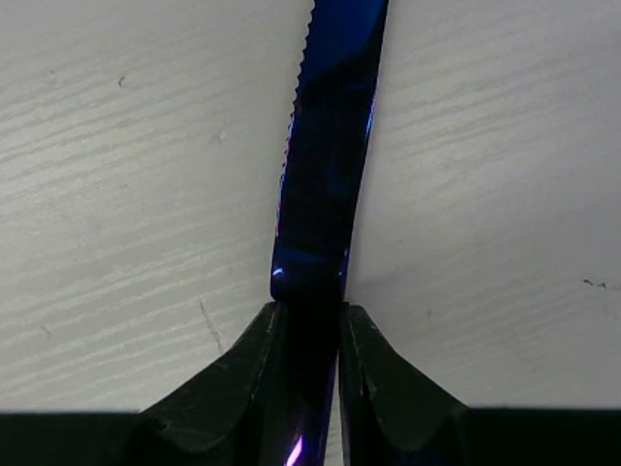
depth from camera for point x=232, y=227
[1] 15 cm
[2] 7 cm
[1]
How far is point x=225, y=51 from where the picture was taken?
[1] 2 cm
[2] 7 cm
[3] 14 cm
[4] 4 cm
[3]
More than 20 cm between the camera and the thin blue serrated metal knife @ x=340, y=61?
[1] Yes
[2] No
[2]
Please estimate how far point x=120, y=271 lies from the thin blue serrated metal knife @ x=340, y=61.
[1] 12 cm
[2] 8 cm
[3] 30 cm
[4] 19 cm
[2]
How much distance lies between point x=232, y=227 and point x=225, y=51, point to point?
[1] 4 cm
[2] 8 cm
[1]
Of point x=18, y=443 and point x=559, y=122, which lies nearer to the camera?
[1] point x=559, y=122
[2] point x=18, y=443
[2]
